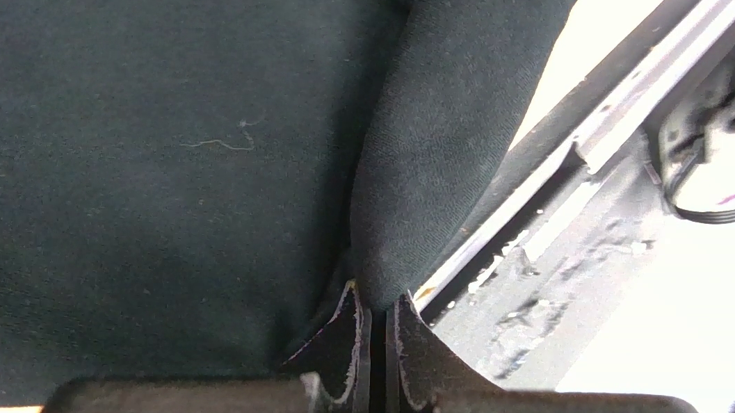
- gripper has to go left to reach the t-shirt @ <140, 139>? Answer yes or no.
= yes
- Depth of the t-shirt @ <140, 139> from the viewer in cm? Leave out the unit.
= 10.6
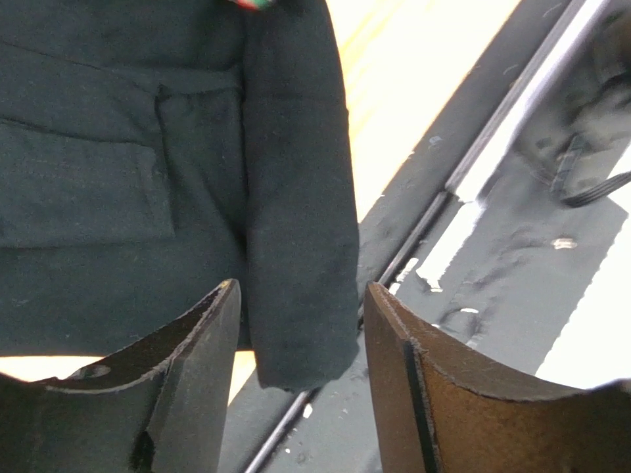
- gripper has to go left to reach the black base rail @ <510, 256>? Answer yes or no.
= no
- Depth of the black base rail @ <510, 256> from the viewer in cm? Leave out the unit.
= 27.3
